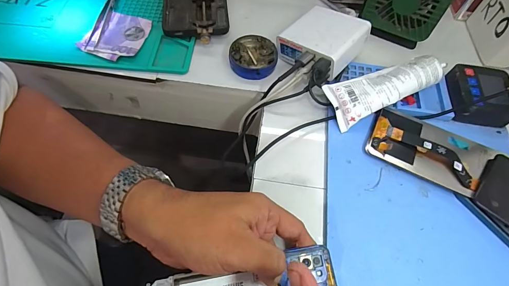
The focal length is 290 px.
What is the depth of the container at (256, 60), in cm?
38.3
